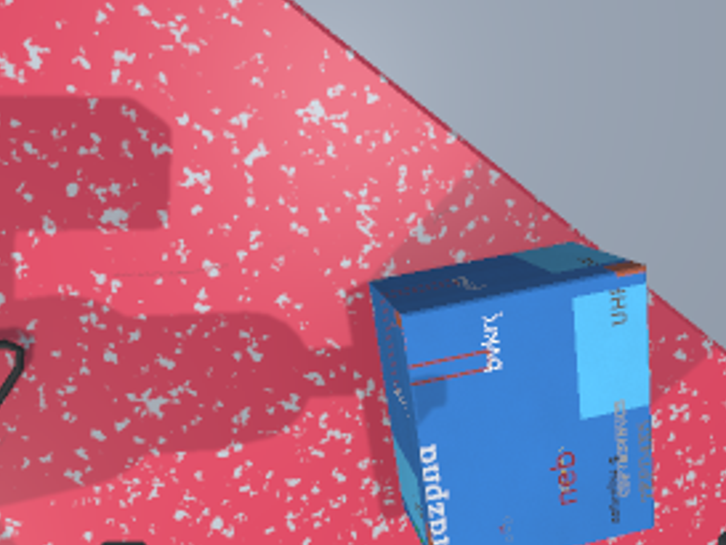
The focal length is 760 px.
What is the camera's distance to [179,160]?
0.236 m

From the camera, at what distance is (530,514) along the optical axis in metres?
0.223

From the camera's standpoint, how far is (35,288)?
23.5cm

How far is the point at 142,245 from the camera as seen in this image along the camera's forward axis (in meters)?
0.239

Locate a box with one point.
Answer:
(519, 402)

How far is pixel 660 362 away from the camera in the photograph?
27.8 cm

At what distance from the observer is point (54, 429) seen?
0.798 feet
